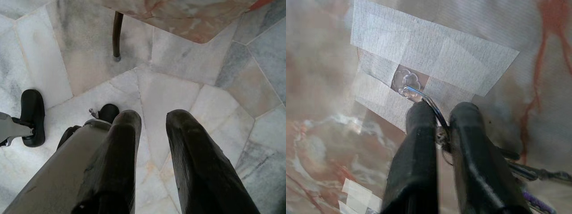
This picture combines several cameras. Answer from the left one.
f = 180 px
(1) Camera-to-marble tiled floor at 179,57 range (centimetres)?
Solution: 65.1 cm.
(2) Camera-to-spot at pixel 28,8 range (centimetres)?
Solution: 62.0 cm.
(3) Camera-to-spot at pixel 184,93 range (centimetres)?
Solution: 66.4 cm.
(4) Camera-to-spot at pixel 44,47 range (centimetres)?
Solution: 63.2 cm.
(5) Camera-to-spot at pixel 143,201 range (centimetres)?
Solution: 69.8 cm.
